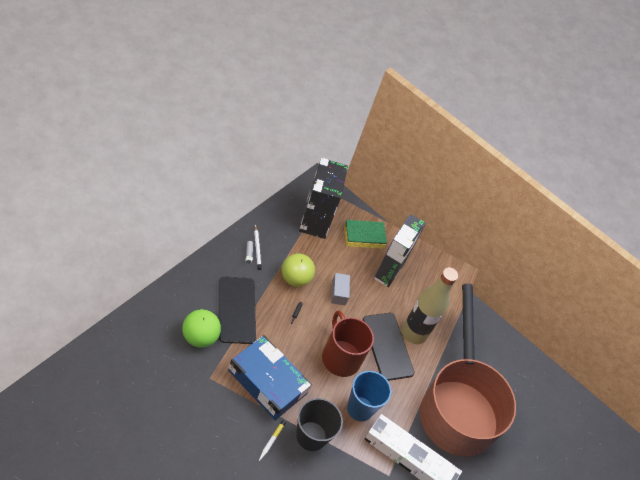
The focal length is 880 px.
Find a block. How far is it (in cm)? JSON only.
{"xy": [340, 289], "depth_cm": 187.0}
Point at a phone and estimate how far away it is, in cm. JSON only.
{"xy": [237, 310], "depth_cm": 181.5}
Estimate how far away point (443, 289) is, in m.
1.726
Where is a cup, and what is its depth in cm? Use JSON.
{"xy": [369, 394], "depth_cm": 175.2}
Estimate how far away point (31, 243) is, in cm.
288.2
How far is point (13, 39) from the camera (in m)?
3.384
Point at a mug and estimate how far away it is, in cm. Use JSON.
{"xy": [350, 340], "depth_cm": 182.4}
